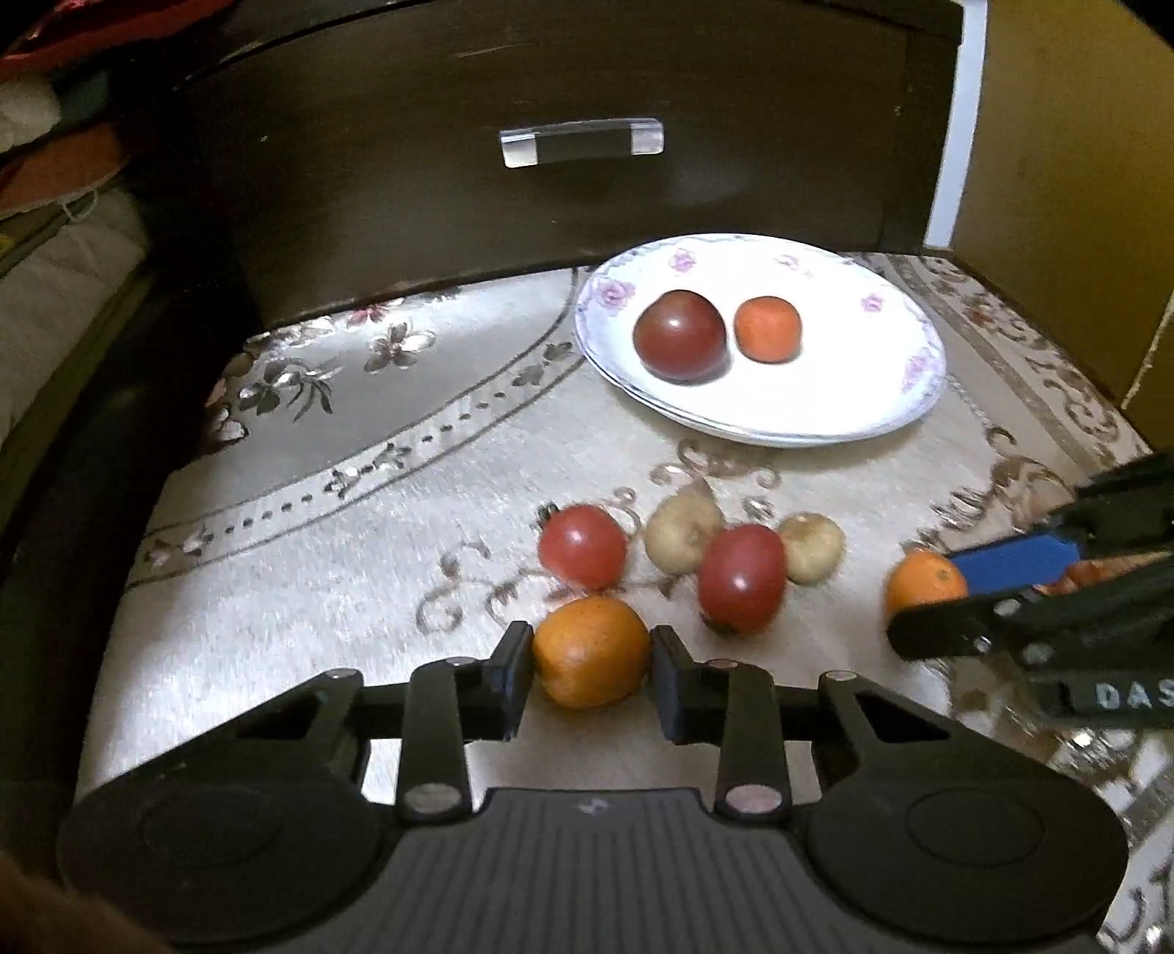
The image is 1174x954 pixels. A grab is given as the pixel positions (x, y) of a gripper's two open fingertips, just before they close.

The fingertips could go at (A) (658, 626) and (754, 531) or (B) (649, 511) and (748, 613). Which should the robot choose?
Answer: A

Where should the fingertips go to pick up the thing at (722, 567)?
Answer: [[660, 644], [754, 519]]

